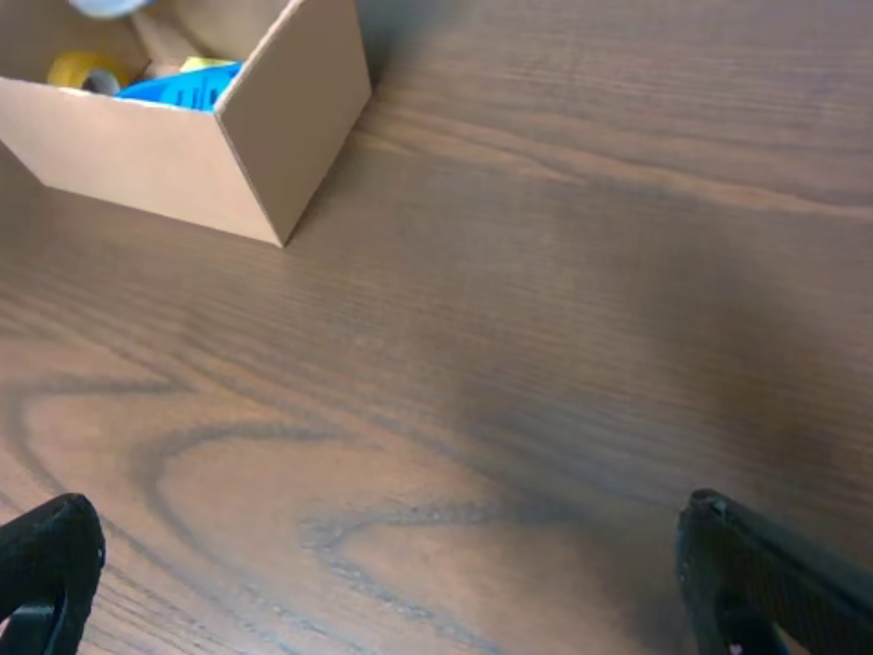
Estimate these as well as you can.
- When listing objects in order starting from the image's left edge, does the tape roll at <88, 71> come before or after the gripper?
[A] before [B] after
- A
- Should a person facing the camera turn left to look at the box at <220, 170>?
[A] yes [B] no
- B
